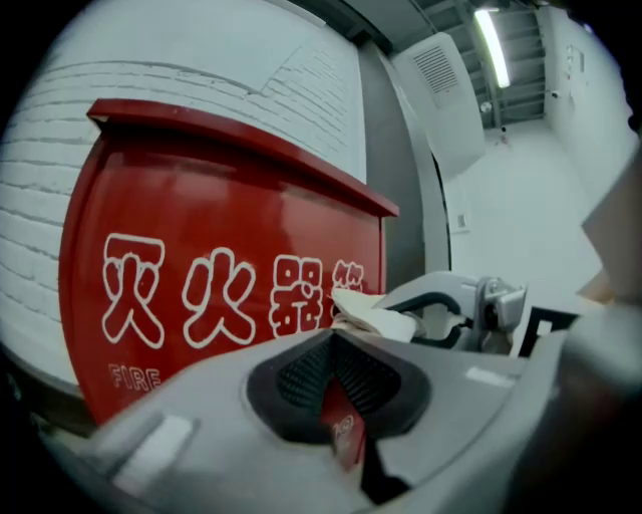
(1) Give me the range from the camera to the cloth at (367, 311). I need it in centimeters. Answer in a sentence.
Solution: Its depth is about 13.9 cm.
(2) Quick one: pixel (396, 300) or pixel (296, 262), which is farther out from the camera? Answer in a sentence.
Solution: That's pixel (396, 300).
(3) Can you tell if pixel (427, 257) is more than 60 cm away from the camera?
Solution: no
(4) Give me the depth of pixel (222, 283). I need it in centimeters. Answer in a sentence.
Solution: It's about 8.7 cm away.
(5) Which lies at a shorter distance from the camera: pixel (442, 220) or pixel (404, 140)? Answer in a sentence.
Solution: The closer one is pixel (404, 140).
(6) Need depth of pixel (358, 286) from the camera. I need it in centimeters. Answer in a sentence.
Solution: Its depth is about 17.0 cm.
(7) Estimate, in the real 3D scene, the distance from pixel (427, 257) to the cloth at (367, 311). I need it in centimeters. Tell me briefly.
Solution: Somewhere around 32.7 cm.
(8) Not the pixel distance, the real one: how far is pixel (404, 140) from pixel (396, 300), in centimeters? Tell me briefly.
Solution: 55.7 cm or so.
